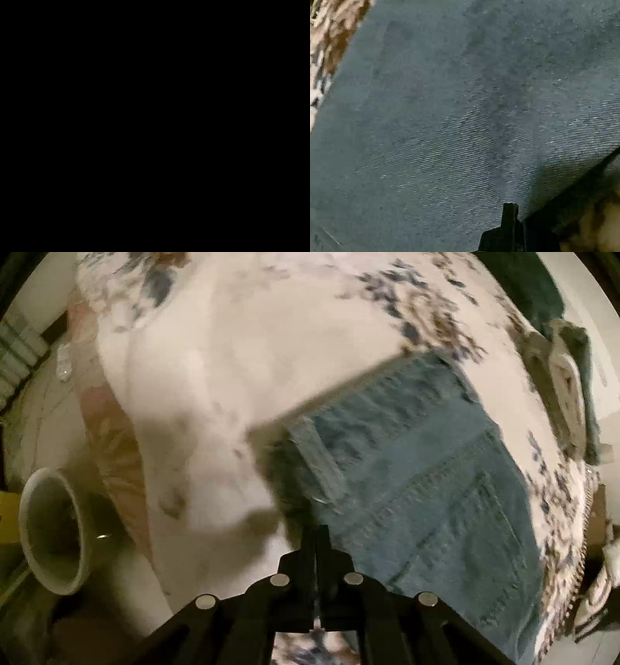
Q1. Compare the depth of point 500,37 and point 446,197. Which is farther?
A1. The farther one is point 446,197.

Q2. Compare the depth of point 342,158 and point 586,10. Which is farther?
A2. The farther one is point 342,158.

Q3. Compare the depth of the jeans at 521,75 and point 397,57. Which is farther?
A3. The farther one is point 397,57.

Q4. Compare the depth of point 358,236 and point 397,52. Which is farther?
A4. The farther one is point 358,236.

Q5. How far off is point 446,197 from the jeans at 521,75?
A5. roughly 7.8 cm

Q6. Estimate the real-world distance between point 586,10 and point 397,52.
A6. Roughly 11.6 cm in a straight line.

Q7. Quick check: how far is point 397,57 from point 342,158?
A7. Best guess: 10.6 cm.

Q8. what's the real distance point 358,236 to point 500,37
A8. About 20.6 cm.

